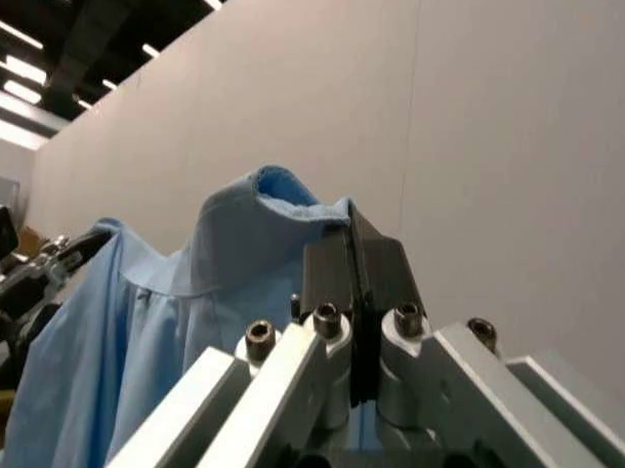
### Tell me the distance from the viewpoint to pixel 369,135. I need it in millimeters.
Roughly 826mm.

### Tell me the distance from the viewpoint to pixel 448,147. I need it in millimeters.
Roughly 702mm.

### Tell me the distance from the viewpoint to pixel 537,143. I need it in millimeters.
Roughly 596mm.

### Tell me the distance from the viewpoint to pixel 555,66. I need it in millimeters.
Roughly 593mm.

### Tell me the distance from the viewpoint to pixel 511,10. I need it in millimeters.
Roughly 655mm.

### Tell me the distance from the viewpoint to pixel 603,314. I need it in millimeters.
Roughly 505mm.

